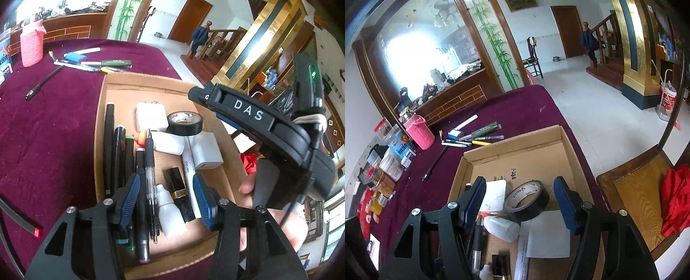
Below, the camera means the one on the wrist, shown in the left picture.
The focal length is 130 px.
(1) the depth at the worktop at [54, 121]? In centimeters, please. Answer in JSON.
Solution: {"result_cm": 16.0}
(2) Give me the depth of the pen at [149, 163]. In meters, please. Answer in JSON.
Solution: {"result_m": 0.156}
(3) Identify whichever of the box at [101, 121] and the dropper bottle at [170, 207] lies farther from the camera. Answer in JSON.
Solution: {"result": "box"}
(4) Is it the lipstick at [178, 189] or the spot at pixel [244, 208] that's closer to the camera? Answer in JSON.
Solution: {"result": "spot at pixel [244, 208]"}
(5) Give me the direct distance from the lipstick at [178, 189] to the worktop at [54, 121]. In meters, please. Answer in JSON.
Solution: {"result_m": 0.219}
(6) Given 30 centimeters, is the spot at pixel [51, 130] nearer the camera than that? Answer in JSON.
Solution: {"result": true}
